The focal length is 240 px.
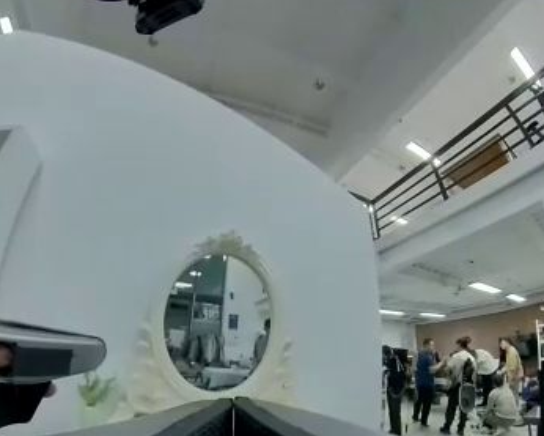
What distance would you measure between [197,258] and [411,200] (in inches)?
138.56

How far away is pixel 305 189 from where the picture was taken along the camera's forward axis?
1.38m

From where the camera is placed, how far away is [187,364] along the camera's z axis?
28.35 inches

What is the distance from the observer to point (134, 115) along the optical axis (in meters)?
1.18

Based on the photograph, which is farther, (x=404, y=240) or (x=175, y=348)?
(x=404, y=240)

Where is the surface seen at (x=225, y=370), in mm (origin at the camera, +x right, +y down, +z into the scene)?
(-164, 577, 769)

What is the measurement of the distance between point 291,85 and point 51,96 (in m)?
4.33

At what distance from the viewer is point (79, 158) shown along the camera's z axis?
938mm

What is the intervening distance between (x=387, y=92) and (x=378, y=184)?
2.34 metres

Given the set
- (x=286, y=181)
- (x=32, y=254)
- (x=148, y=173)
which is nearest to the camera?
(x=32, y=254)

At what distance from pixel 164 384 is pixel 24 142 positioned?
118.2cm

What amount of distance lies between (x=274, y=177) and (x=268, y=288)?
622 mm

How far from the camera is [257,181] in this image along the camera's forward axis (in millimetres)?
1253

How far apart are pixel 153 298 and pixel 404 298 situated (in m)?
5.38

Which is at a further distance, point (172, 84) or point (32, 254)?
point (172, 84)

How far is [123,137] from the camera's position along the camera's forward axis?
1082 millimetres

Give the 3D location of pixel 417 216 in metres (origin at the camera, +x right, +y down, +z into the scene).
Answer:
(1.933, -0.096, 3.086)

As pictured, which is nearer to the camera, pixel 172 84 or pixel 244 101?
pixel 172 84

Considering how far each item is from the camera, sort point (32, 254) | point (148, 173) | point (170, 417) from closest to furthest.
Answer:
1. point (170, 417)
2. point (32, 254)
3. point (148, 173)

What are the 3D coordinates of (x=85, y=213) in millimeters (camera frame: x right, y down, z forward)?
(-761, -61, 823)

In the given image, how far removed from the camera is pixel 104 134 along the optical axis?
3.450 ft

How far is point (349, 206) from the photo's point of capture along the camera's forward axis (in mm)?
1489

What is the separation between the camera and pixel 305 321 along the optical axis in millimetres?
980
